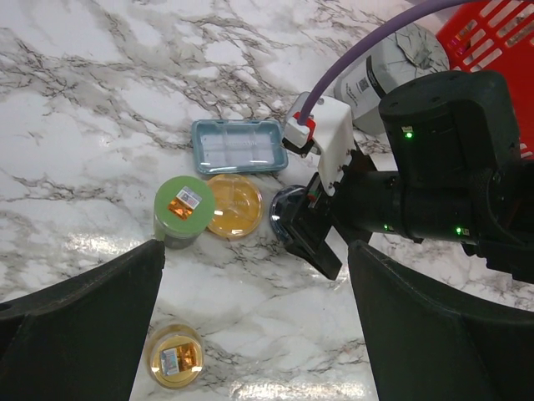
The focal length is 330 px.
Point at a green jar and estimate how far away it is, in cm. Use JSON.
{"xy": [184, 204], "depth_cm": 26.6}
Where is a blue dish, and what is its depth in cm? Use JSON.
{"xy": [227, 145], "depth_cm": 39.5}
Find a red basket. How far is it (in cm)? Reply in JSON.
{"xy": [488, 35], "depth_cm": 37.9}
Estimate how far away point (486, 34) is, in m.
0.381
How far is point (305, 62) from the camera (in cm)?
48.5
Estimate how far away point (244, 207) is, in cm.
38.3
